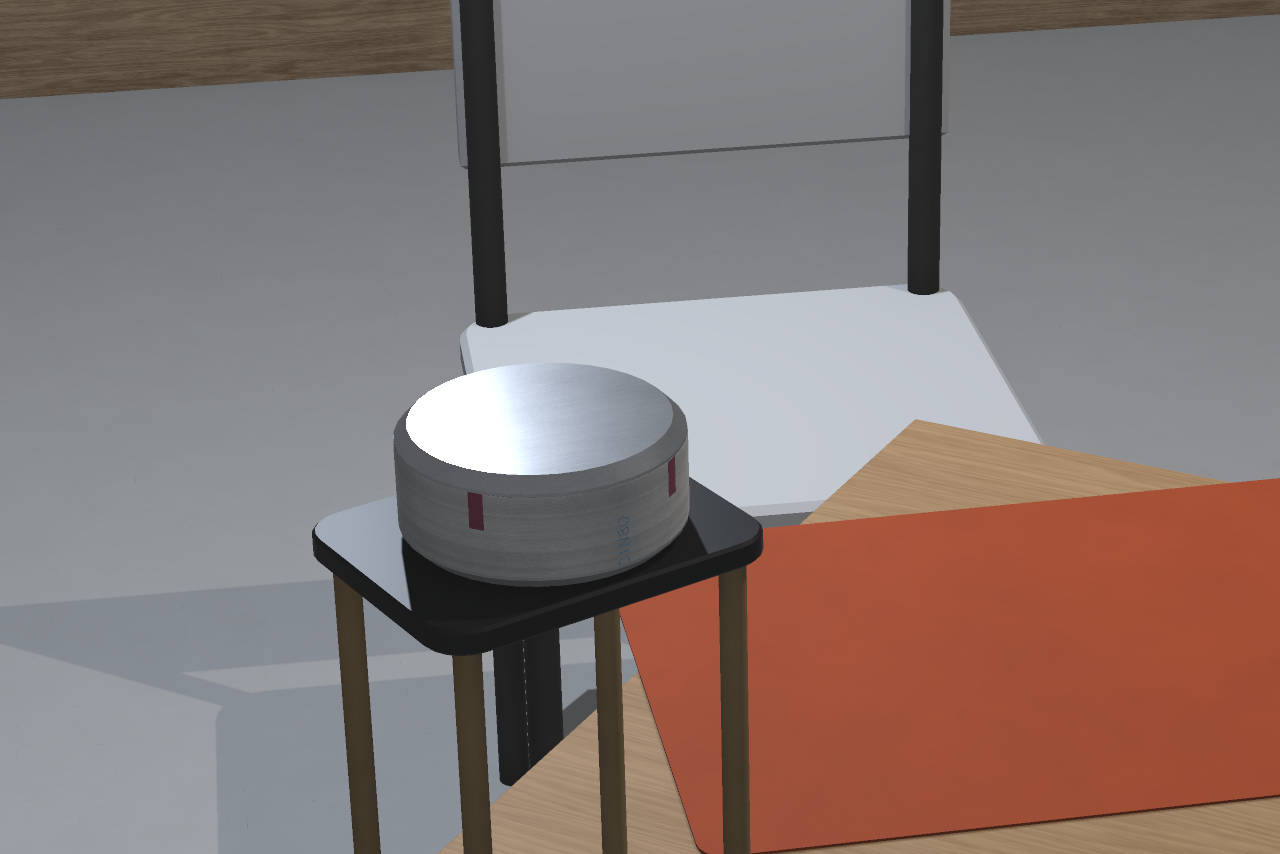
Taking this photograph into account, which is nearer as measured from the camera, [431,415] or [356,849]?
[431,415]

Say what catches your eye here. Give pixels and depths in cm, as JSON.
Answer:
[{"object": "can", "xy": [542, 474], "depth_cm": 87.6}]

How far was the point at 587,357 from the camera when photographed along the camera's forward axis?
265.8 centimetres

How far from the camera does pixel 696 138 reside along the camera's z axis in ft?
8.814

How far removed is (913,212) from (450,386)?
183.4 cm

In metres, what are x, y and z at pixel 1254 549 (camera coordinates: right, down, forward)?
(0.284, 0.057, 1.461)

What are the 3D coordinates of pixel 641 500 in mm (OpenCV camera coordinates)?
(0, 21, 887)

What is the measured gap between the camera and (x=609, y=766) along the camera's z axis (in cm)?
101.7

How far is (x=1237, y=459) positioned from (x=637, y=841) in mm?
2349

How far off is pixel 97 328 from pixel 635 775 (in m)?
2.723

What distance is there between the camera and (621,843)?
103.0 centimetres

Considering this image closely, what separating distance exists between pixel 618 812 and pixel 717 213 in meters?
3.228

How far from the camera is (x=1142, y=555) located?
1.459 m

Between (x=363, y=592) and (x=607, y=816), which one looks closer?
(x=363, y=592)

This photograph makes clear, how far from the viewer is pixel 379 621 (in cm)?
321.1

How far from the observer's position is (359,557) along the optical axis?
0.910 metres

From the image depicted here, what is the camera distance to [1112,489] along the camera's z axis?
1.524 metres

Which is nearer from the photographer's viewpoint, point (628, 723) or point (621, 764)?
point (621, 764)
